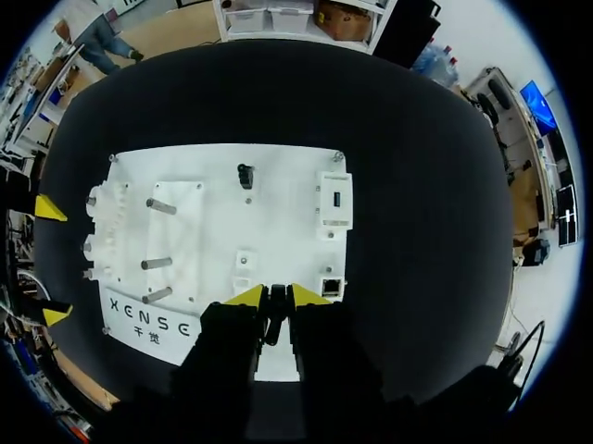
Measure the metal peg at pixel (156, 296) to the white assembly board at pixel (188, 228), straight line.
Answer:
0.072 m
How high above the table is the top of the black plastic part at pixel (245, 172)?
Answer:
0.049 m
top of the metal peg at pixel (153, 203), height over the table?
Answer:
0.051 m
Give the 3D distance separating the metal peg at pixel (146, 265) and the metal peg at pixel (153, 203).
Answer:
0.049 m
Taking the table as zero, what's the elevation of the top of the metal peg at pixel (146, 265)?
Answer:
0.051 m
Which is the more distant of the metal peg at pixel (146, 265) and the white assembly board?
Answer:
The white assembly board
